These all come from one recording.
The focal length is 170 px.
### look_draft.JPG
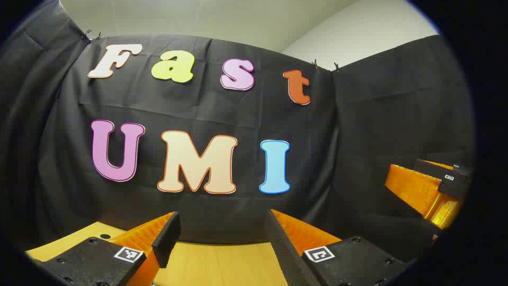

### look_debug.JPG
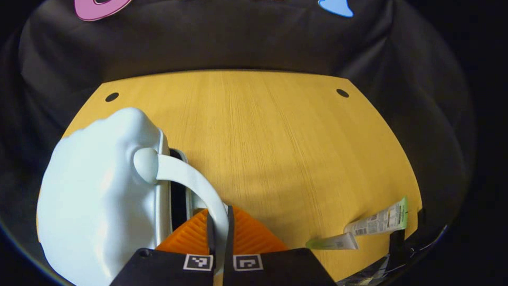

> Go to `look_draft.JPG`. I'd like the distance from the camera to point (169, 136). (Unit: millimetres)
629
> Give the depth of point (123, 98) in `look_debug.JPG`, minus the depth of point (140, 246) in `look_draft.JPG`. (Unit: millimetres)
358
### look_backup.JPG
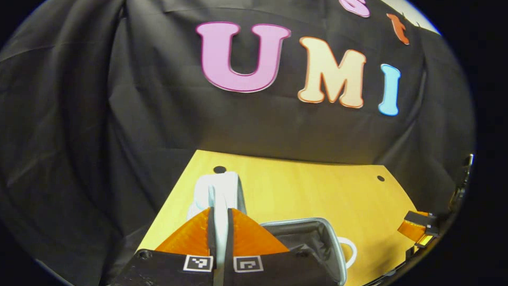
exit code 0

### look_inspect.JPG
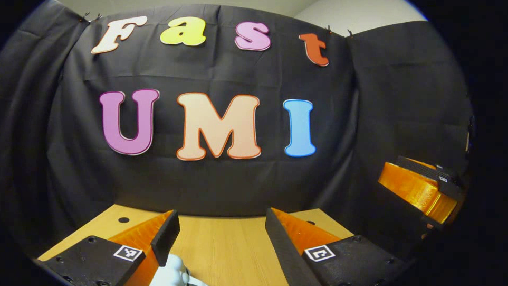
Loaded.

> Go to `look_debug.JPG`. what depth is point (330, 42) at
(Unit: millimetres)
477
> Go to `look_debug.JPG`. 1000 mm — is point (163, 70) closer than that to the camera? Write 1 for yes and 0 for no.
1
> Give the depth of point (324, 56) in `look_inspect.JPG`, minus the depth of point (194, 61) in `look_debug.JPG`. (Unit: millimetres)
198
